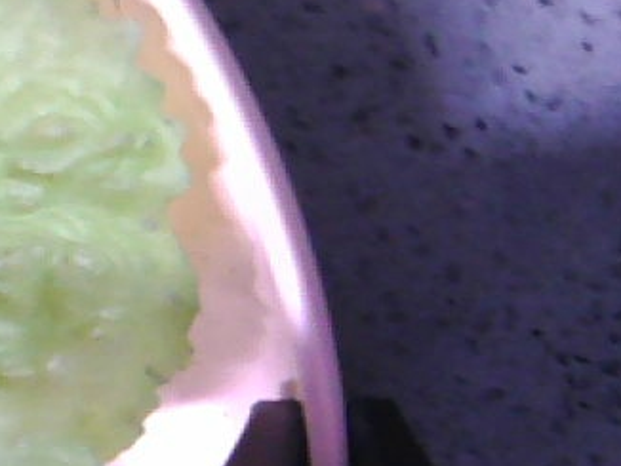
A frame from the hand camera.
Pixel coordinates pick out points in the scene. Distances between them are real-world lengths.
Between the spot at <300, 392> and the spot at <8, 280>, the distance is 0.041 m.
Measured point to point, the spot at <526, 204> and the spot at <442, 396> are 0.028 m apart.
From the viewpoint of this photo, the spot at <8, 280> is 0.120 m away.
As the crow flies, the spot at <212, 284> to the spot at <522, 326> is 0.040 m.
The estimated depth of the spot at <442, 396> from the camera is 0.124 m.
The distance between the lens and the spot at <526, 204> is 0.115 m.
